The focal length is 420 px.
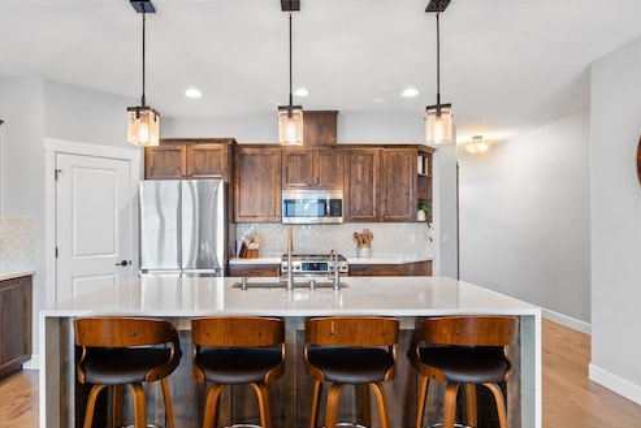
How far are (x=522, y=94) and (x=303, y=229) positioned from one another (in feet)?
9.32

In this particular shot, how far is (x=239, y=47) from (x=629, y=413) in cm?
387

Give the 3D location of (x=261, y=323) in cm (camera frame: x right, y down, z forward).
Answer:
(-27, 50, 189)

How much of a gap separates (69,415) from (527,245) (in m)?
5.89

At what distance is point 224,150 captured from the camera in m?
4.81

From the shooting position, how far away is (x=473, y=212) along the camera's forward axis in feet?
24.8

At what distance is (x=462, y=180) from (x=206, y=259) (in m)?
5.26

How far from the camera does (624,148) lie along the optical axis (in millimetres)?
3424

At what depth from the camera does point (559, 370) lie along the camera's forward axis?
155 inches

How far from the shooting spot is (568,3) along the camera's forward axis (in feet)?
8.94

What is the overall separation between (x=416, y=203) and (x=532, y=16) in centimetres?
263

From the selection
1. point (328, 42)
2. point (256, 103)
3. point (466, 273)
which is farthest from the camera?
point (466, 273)

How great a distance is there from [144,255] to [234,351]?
260cm

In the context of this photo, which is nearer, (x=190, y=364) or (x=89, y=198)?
(x=190, y=364)

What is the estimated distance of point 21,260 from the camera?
12.2ft

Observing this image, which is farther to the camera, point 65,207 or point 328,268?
point 328,268

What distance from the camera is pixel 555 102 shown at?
15.8 feet

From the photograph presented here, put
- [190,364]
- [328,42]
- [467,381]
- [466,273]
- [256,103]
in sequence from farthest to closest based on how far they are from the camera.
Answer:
[466,273], [256,103], [328,42], [190,364], [467,381]

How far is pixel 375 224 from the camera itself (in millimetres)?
5437

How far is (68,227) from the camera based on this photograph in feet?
12.9

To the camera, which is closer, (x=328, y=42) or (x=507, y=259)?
(x=328, y=42)

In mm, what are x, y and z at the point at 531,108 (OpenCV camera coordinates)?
(2415, -1217, 5062)

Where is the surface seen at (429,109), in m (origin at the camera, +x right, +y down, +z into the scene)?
(0.64, -0.62, 2.58)
